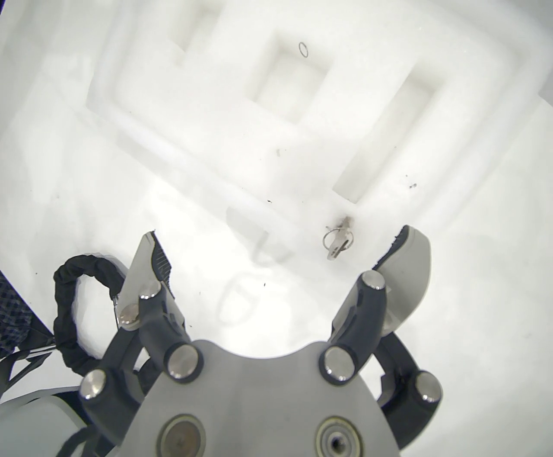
What distance is the foam block near (x=207, y=143) from the camera at?
A) 170 mm B) 87 mm
A

What's the 3D distance the point at (x=123, y=387) to the point at (x=397, y=51)?
A) 58 mm B) 229 mm C) 116 mm D) 29 mm
B

Estimate the distance that separates the foam block near (x=207, y=143) and the point at (x=108, y=254).
A) 113 mm B) 209 mm C) 61 mm D) 388 mm
B

Are the camera and the point at (x=397, y=51) separated by more than 300 mm?
A) No B) Yes
A

From where the camera sits, does the point at (x=108, y=254) lie nearer than the point at (x=123, y=387)?
A) Yes B) No
B

Now find how far the point at (x=287, y=296) is from the point at (x=258, y=114).
A) 527 mm B) 96 mm C) 170 mm D) 299 mm
C

What is the direct line distance between the point at (x=178, y=188) and the point at (x=449, y=252)?
A) 188 mm B) 266 mm
B

